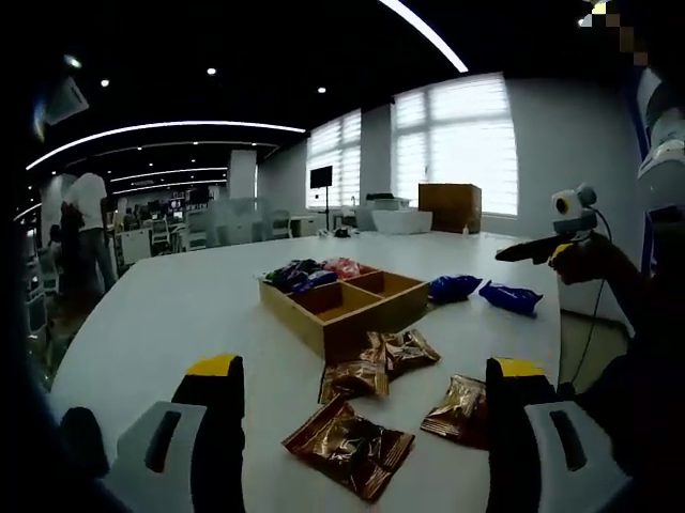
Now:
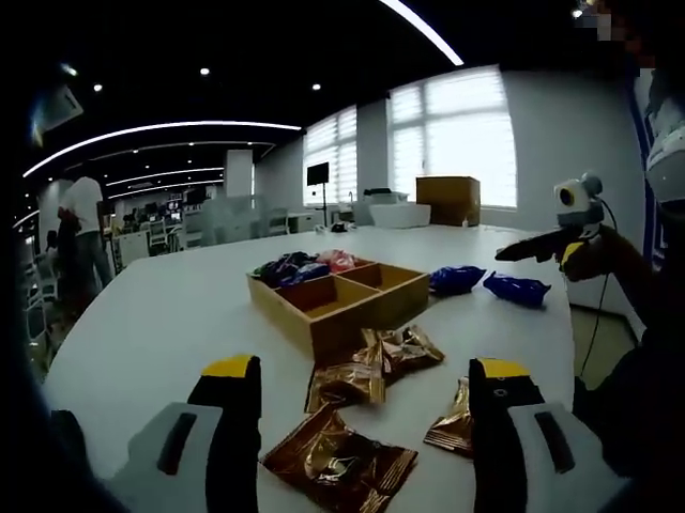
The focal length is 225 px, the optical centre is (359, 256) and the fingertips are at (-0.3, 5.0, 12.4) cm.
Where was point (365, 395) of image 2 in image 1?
[371, 388]
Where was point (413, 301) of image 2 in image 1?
[413, 308]
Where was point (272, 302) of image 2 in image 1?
[284, 306]
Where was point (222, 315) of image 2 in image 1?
[233, 317]
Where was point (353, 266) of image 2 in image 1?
[359, 274]
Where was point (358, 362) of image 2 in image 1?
[364, 360]
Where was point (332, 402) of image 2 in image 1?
[342, 394]
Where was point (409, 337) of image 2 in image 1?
[409, 339]
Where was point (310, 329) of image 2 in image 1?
[323, 331]
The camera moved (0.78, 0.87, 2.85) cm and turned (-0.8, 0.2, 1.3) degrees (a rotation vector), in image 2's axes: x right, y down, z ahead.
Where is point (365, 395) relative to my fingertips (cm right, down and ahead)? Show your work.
In image 1: (371, 388)
Lens distortion: large, but it mostly cancels out here
Without the rotation = (371, 388) rotated by (0.8, -0.2, -1.3) degrees = (373, 383)
Parallax in y = 383 - 395 = -12 px
Pixels from centre = 383 - 256 = 127 px
Depth = (focal length × move down - pixels from centre × move ahead) / parallax = (225 × 0.87 - 127 × 2.85) / (-12) = (195.75 - 361.95) / (-12) = -166.2 / (-12) = 13.8 cm
Right of the camera ≈ 0.4 cm
Down from the camera ≈ 9.9 cm
Offset = (right, down, depth) - fingertips = (0.4, 9.9, 13.8) - (-0.3, 5.0, 12.4) = (0.7, 4.9, 1.4) cm
Between the fingers? no
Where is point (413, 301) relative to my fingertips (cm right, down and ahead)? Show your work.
In image 1: (413, 308)
Lens distortion: small
Without the rotation = (413, 308) rotated by (0.8, -0.2, -1.3) degrees = (413, 303)
Parallax in y = 303 - 301 = 2 px, too small to triangulate
Depth ≈ 30.5 cm
Right of the camera ≈ 7.5 cm
Down from the camera ≈ 6.3 cm
Offset = (right, down, depth) - fingertips = (7.5, 6.3, 30.5) - (-0.3, 5.0, 12.4) = (7.8, 1.3, 18.1) cm
Between the fingers? no
